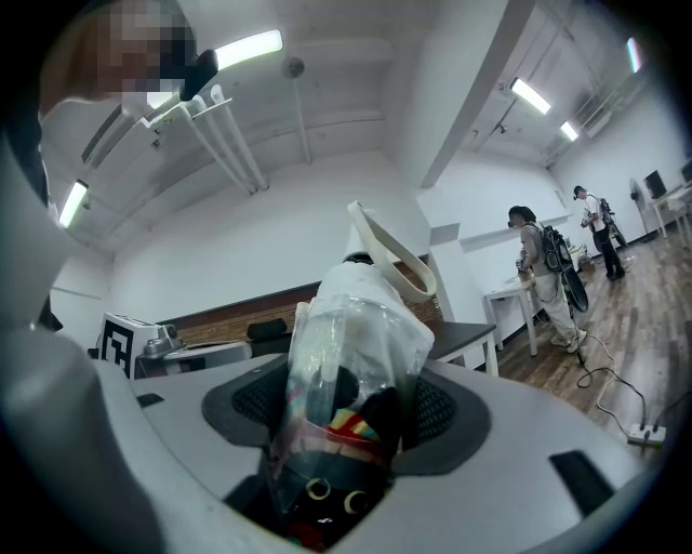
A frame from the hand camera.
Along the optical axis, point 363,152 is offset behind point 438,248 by 0.39 metres.
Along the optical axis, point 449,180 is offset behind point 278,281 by 0.33 metres.
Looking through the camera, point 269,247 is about 1.67 metres away.
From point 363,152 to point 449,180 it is 1.30 metres.
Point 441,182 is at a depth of 1.91 metres.
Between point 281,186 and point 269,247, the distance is 0.84 metres.
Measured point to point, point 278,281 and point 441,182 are 2.47 metres apart.
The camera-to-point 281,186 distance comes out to 1.85 metres.
